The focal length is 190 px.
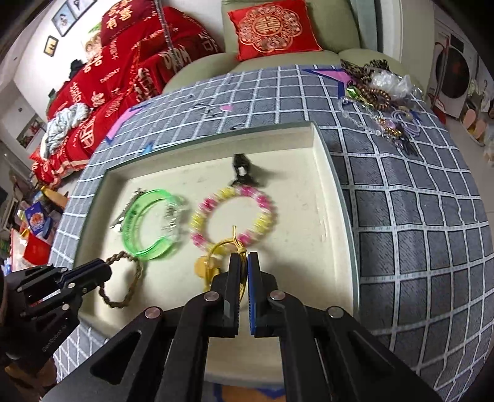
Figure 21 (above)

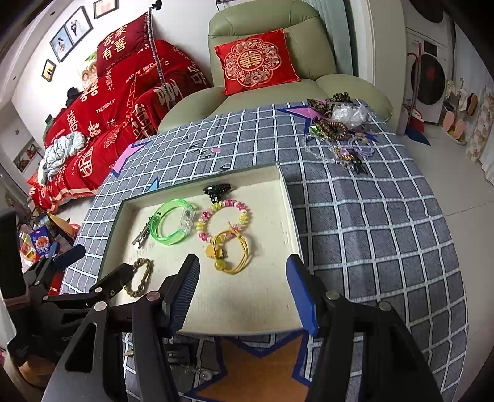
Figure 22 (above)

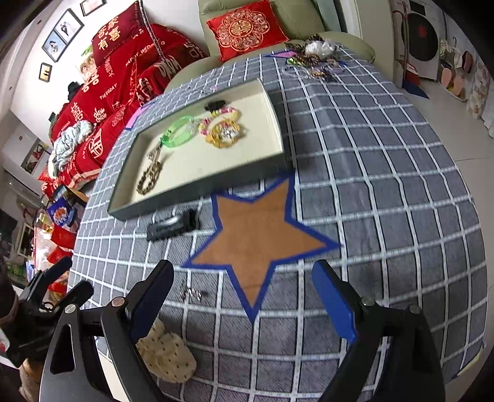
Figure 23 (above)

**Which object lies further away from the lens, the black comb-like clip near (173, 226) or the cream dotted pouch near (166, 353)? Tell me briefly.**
The black comb-like clip lies farther out.

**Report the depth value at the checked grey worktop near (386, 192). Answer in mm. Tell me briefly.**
154 millimetres, roughly.

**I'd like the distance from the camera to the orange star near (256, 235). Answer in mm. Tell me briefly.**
189 millimetres.

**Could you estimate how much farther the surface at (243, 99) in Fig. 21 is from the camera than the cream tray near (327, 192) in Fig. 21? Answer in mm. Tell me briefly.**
About 121 millimetres further away.

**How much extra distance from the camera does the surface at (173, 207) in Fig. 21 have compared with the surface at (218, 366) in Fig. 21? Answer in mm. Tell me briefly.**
My estimate is 78 millimetres.

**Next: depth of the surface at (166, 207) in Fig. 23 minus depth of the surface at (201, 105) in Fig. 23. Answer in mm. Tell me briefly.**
Estimated -68 millimetres.

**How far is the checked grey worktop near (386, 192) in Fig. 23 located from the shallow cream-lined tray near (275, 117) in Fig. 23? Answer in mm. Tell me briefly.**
Close to 158 millimetres.

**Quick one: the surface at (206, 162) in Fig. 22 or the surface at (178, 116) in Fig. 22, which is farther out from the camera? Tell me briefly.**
The surface at (178, 116) in Fig. 22 is further.

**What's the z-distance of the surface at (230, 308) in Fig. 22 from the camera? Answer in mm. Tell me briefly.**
Its depth is about 191 millimetres.

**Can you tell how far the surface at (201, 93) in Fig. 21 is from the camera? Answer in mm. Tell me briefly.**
Close to 333 millimetres.

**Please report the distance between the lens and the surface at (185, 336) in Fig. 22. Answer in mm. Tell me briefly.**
Its depth is about 182 millimetres.

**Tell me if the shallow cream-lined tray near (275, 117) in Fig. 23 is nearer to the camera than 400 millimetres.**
Yes

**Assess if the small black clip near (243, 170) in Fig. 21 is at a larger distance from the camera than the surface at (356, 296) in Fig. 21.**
Yes

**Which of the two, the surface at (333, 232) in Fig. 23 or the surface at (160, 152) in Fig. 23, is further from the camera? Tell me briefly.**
Farther: the surface at (160, 152) in Fig. 23

